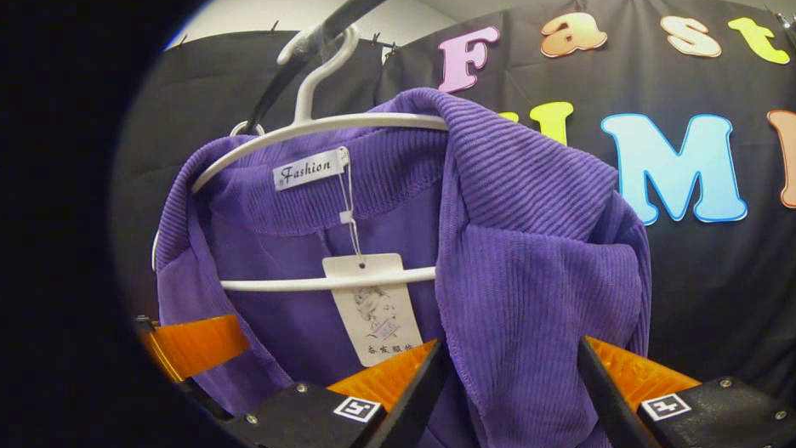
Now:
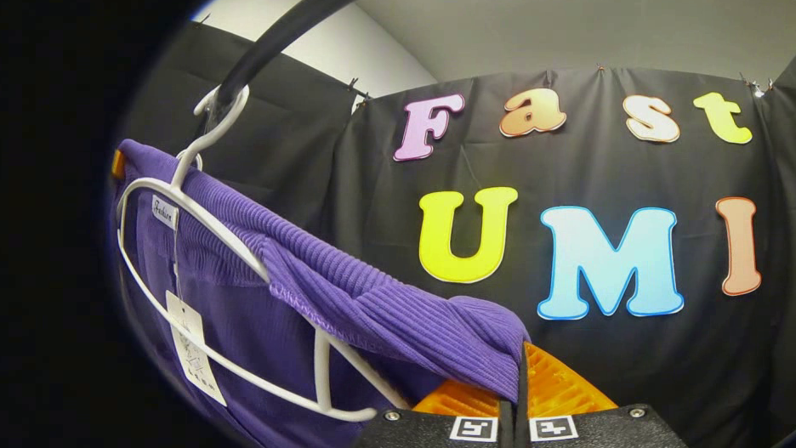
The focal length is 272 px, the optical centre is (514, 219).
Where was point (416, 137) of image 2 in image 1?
[457, 70]
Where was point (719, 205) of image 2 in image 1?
[770, 116]
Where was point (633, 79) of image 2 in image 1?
[665, 3]
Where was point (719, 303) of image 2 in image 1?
[780, 213]
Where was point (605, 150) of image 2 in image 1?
[652, 63]
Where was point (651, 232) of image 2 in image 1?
[709, 137]
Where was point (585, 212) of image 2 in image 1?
[644, 118]
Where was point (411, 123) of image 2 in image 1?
[448, 59]
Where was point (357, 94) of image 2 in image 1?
[383, 46]
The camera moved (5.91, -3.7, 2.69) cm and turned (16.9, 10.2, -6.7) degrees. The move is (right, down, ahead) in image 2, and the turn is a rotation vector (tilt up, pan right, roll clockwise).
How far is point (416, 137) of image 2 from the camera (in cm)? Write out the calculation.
In image 1: (457, 70)
Lens distortion: too large to triangulate
Estimated depth ≈ 98.6 cm
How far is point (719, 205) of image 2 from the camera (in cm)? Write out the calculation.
In image 1: (770, 116)
Lens distortion: too large to triangulate
Estimated depth ≈ 61.1 cm
